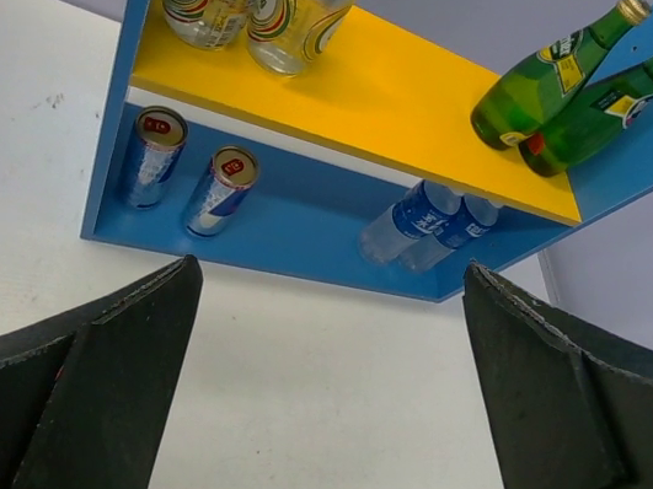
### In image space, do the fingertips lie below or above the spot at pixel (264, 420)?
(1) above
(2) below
(1) above

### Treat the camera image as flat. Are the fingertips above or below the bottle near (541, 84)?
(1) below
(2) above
(1) below

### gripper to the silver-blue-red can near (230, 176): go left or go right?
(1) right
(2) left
(2) left

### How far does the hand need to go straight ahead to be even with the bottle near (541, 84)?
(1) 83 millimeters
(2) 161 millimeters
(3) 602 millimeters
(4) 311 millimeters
(4) 311 millimeters

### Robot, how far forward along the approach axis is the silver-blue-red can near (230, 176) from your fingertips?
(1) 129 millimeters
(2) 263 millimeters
(2) 263 millimeters

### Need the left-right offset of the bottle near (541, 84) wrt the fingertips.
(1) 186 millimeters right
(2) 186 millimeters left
(1) 186 millimeters right

